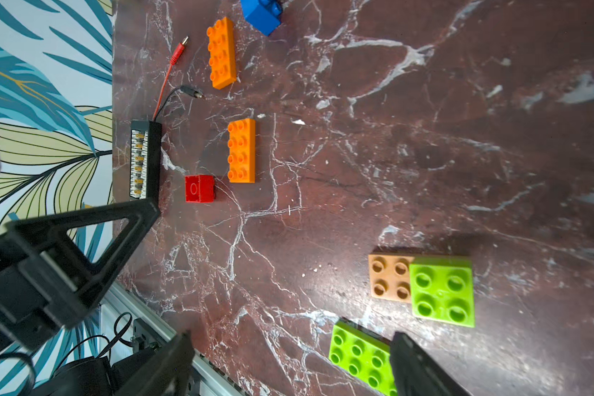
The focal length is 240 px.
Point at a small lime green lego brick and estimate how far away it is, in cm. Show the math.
Location: (358, 352)
Edges: (357, 378), (380, 341)
Size in the image = √((380 − 357)² + (378 − 341)²) = 44 px
Actual size ≈ 3.4 cm
Distance = focal length × actual size ÷ size in the image = 240 × 3.4 ÷ 44 = 18.5 cm
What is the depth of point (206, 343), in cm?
33.7
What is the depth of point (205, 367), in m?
0.34
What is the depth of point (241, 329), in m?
0.29
